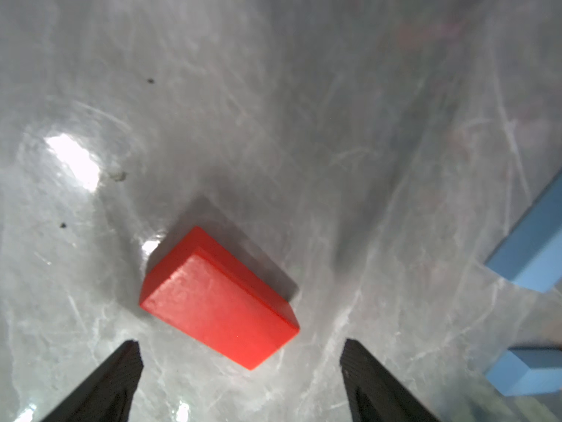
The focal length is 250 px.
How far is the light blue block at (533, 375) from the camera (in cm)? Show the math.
True size ≈ 3.1 cm
Edges: (532, 349), (534, 394)
Size in the image = √((534 − 532)² + (394 − 349)²) = 45 px
Depth = focal length × true size / size in the image = 250 × 3.1 / 45 = 17.2 cm
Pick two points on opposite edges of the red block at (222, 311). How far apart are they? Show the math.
True size ≈ 6.1 cm
Edges: (162, 260), (272, 353)
Size in the image = √((272 − 162)² + (353 − 260)²) = 144 px
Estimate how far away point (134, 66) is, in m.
0.069
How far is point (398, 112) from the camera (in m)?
0.090
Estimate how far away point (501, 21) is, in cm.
8.3
